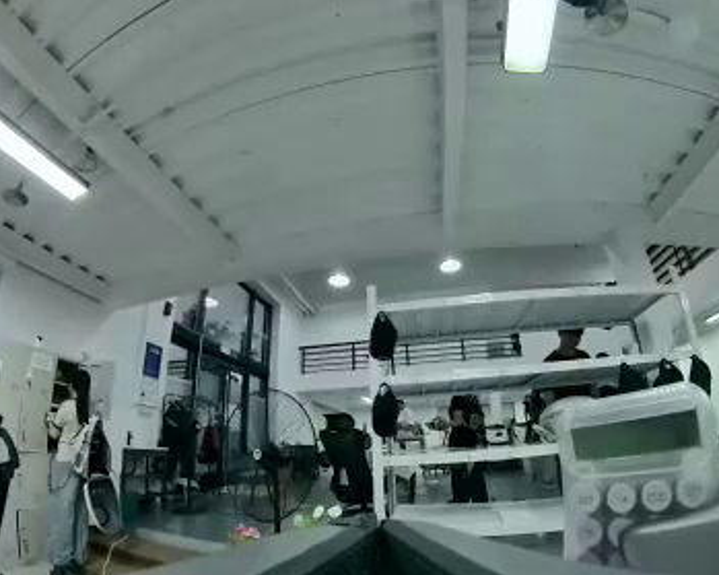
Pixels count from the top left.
Operator: Which object has the greater depth, the calculator at <649, 468> or pixel <363, 470>?
Robot: pixel <363, 470>
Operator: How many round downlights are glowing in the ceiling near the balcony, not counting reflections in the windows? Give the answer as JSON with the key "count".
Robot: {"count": 2}
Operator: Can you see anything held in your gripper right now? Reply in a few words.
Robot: Nothing visibly held.
Operator: Say the depth of pixel <200, 301>. In m, please. Round it. Just the number.
Robot: 5.5
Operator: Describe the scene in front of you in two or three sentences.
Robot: This is a large indoor room with a pale ceiling, bright lights, tall dark-framed windows and a railed balcony at the back. White open shelving stands in the middle with dark bags hanging from it, next to a black office chair and a big round fan, and several people are around the room. A pale device with a screen and round buttons is close by at the lower right.
